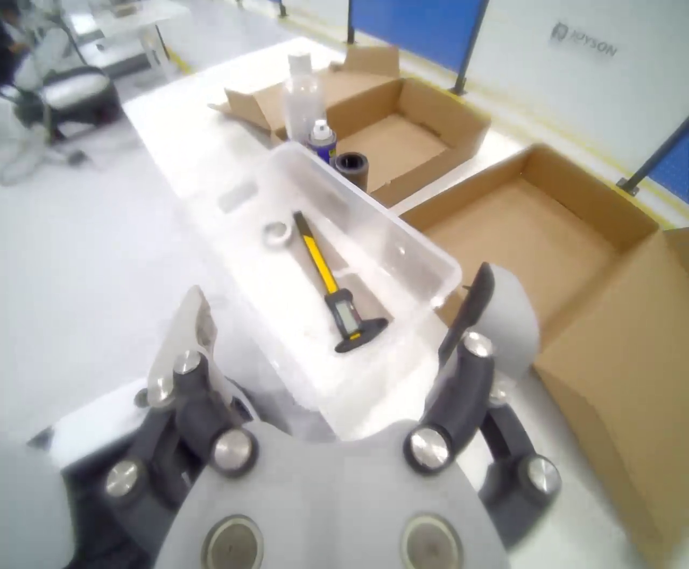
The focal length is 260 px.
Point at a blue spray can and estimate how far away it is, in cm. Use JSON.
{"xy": [321, 139], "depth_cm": 36.8}
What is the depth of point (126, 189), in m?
1.585
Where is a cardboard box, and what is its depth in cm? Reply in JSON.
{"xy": [412, 131], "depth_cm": 52.8}
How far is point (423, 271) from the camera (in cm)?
30.1
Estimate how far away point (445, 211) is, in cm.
39.8
